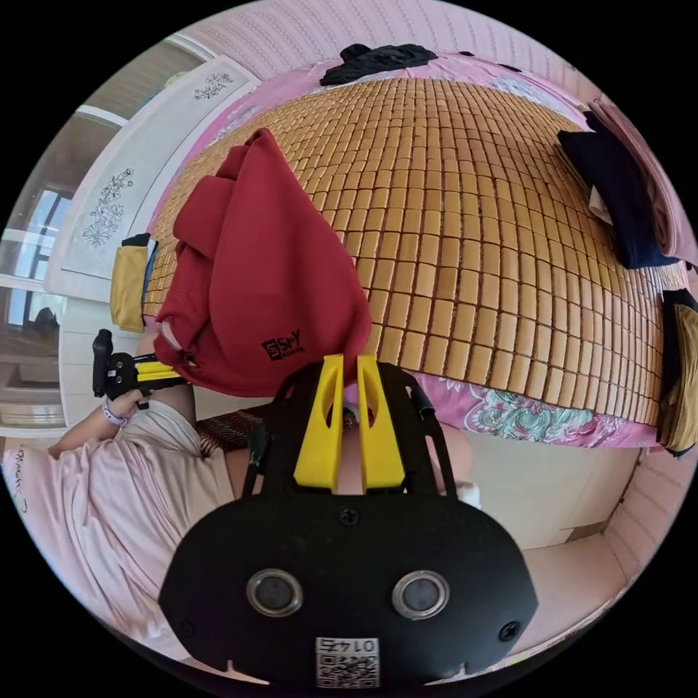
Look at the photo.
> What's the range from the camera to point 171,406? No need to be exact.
roughly 0.34 m
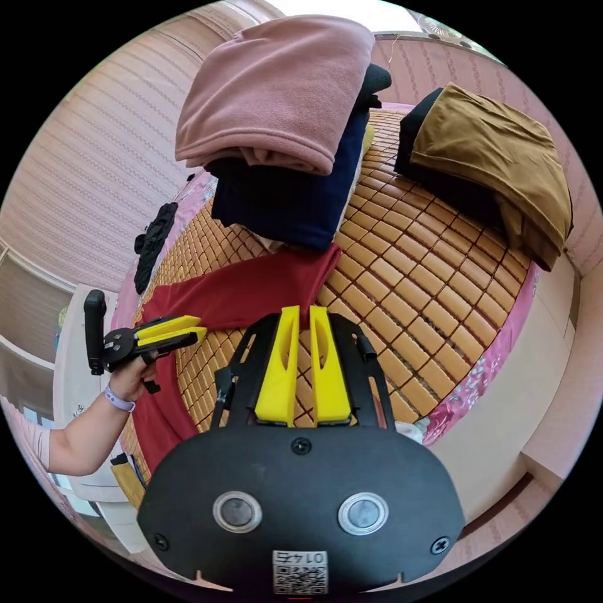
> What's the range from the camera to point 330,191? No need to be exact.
roughly 0.17 m
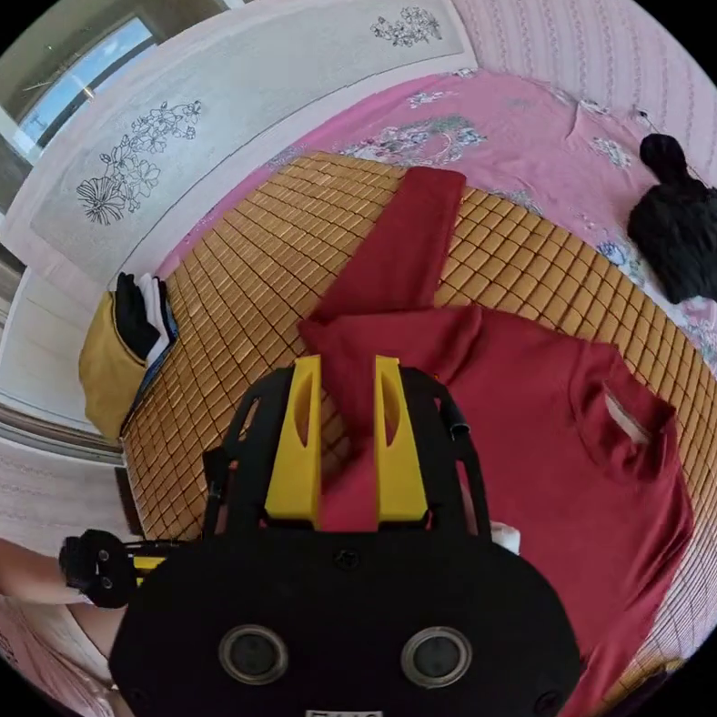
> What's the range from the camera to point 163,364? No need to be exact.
roughly 0.42 m
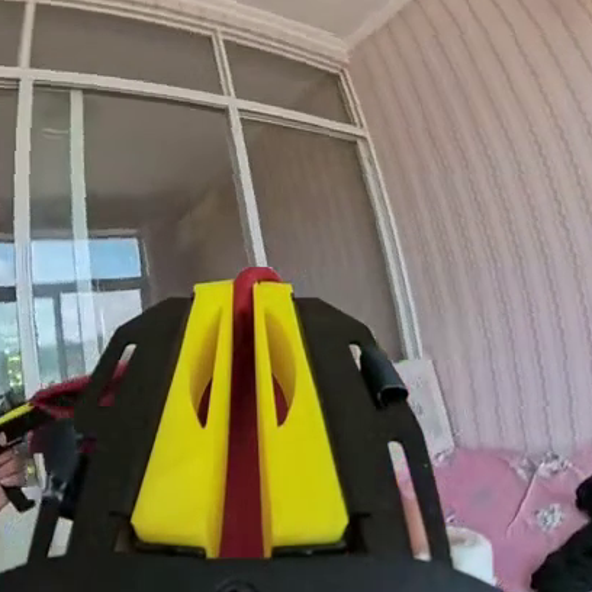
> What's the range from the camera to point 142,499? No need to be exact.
roughly 0.06 m
